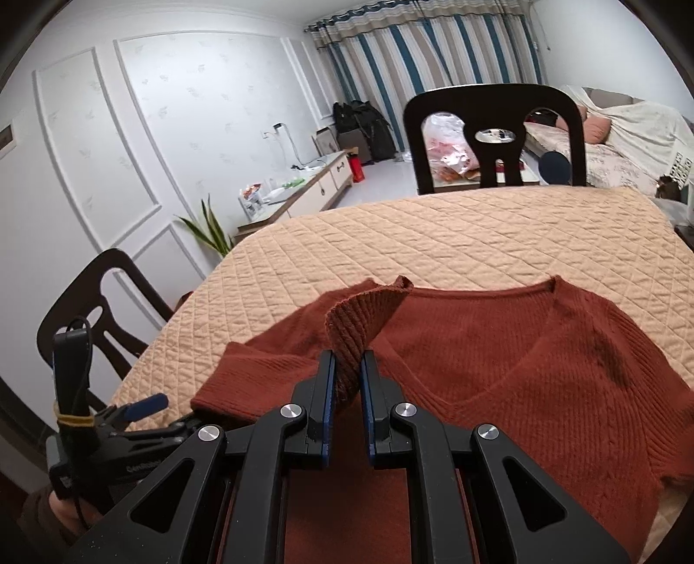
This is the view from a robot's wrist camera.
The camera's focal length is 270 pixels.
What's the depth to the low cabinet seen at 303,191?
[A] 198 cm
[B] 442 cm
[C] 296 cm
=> [A]
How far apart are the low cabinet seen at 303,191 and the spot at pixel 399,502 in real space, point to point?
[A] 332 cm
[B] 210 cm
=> [B]
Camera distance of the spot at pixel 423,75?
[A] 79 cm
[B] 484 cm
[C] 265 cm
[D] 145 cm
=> [C]
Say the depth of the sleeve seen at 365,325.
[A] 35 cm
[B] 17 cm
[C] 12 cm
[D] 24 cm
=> [C]
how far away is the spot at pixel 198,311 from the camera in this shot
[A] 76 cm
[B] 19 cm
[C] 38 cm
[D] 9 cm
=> [C]
